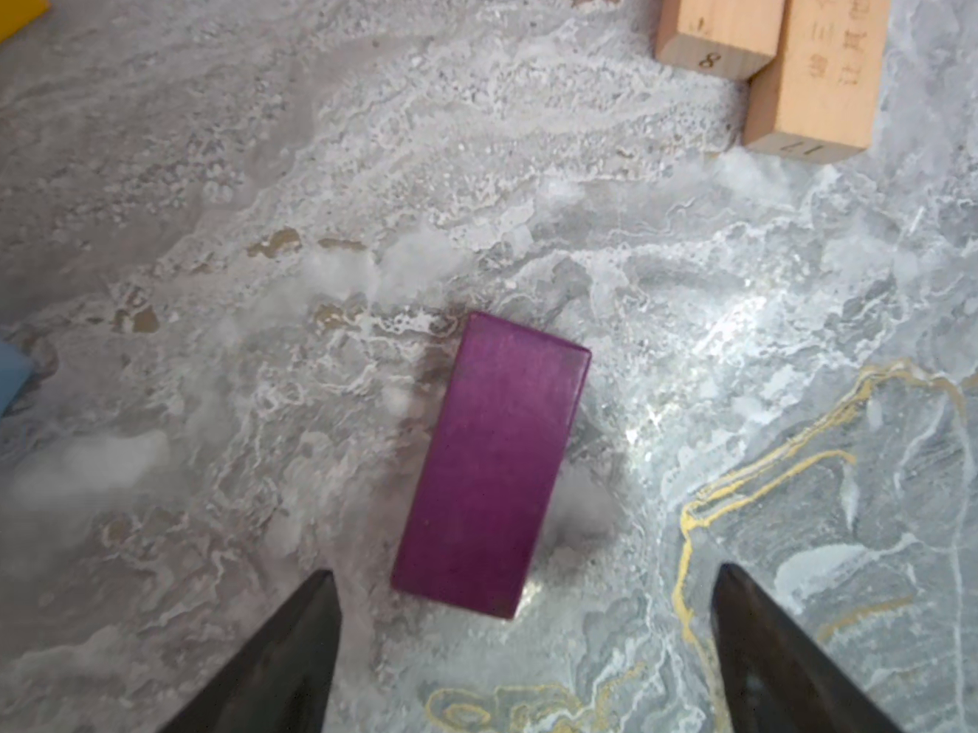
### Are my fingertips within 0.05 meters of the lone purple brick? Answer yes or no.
yes

